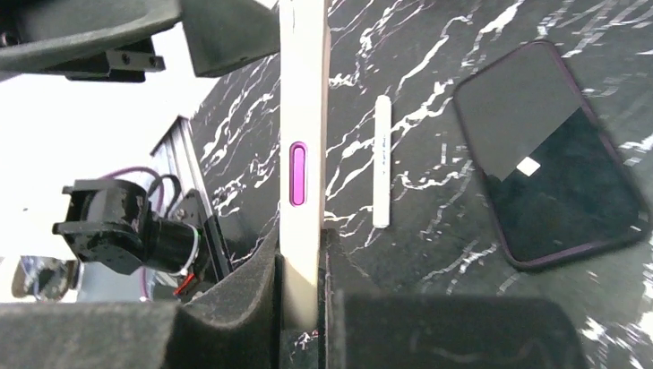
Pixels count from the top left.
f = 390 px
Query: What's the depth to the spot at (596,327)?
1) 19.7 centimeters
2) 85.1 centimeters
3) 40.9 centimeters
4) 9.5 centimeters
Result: 1) 19.7 centimeters
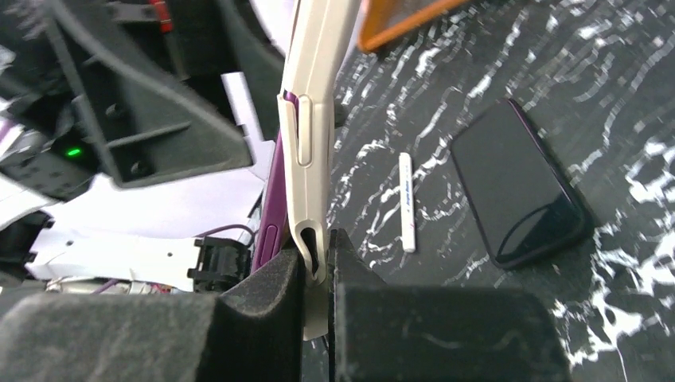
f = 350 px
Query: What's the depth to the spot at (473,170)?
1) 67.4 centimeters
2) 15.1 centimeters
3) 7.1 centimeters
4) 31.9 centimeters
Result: 4) 31.9 centimeters
